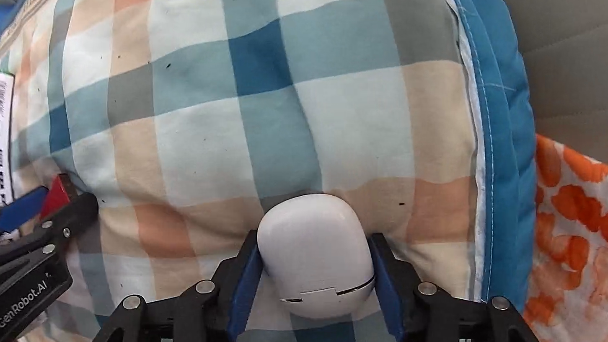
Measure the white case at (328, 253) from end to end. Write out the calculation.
Real size ~ 4.2 cm
Edges: (267, 274), (367, 241)
Apparent size = sqrt((367 - 267)**2 + (274 - 241)**2) = 105 px
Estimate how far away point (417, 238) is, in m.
0.107
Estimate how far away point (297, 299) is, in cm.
9.5
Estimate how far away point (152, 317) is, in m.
0.059
